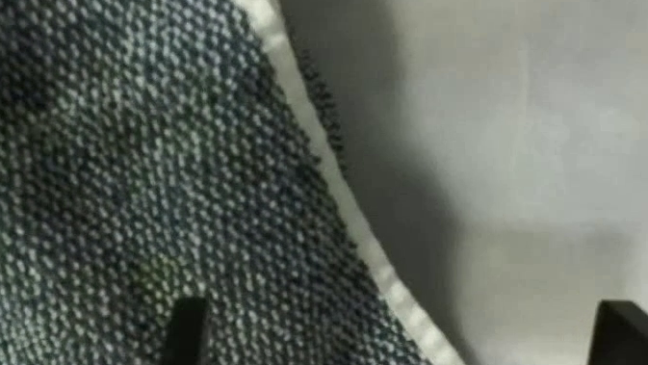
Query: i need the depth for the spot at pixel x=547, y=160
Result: around 22.4 cm
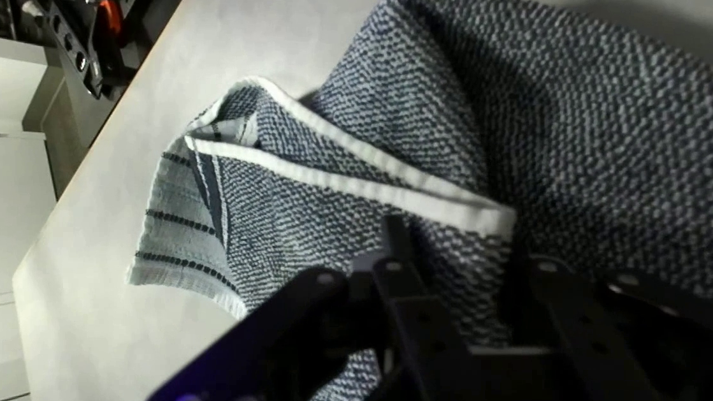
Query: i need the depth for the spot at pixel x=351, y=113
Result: around 19.5 cm
